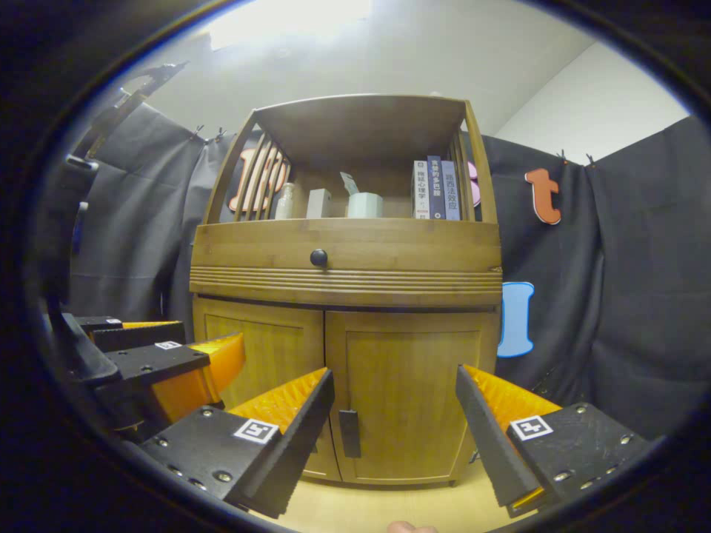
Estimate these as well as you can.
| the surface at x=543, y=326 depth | 0.592 meters |
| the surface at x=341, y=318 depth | 0.357 meters |
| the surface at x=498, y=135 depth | 1.587 meters |
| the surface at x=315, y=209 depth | 0.626 meters |
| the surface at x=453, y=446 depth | 0.298 meters |
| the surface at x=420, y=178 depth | 0.535 meters |
